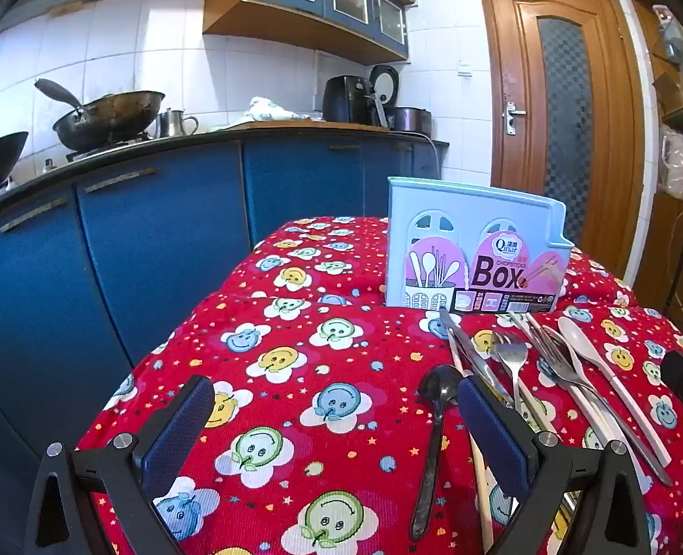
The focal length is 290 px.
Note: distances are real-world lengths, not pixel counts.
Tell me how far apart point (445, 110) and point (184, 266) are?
152.1cm

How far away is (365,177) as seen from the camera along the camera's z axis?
98.6 cm

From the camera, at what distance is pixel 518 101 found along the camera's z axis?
1064 mm

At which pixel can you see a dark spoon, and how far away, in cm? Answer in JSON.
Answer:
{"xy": [435, 433], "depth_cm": 13.4}

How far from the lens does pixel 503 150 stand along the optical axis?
1.228 m

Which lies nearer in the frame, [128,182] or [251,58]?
[128,182]

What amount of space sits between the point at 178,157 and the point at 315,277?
0.426 metres

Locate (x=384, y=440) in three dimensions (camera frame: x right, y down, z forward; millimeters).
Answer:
(23, 85, 134)

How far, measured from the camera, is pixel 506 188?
129.1cm

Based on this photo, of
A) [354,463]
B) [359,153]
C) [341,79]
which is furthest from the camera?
[341,79]

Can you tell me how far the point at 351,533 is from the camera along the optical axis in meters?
0.087

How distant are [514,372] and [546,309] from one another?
0.442 feet

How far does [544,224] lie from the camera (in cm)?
20.8

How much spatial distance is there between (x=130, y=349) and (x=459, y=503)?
0.651 metres

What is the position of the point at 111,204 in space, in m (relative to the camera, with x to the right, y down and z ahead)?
(-0.428, -0.144, 0.406)

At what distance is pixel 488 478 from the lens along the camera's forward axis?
104 mm

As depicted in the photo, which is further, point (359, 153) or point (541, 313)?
point (359, 153)

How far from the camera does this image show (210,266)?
2.040 feet
